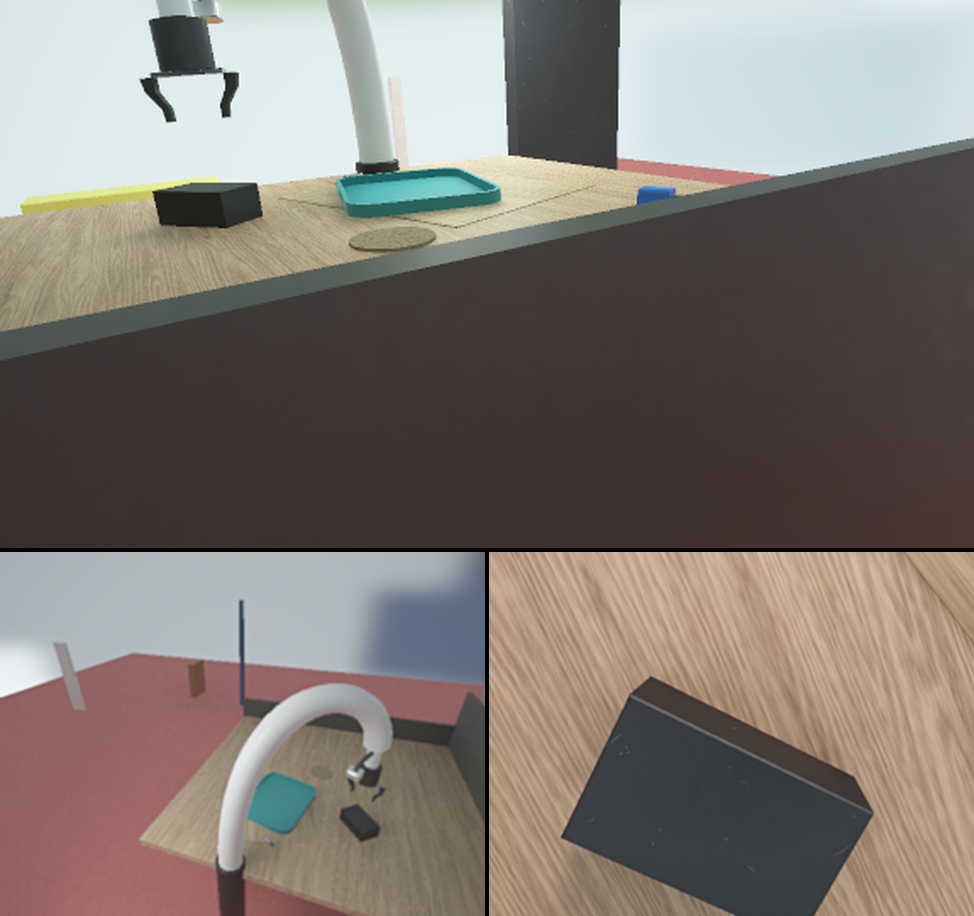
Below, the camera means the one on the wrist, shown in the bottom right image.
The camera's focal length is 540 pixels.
the camera and the point at column 773, row 649 less than 6 inches apart? Reply YES or NO.
NO.
Range to the point at column 828, row 641 in inches?
10.3
nearer the camera? the point at column 957, row 822 or the point at column 634, row 867
point at column 634, row 867
